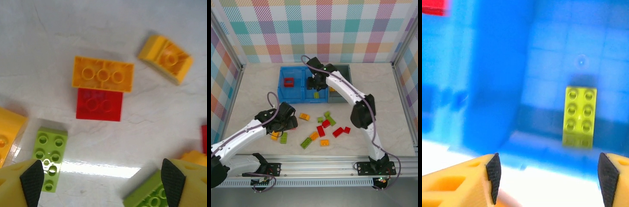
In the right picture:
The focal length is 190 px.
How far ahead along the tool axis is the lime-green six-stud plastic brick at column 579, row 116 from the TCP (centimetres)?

9.8 cm.

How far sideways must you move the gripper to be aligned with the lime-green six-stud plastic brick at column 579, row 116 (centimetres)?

3.3 cm to the right, more or less.

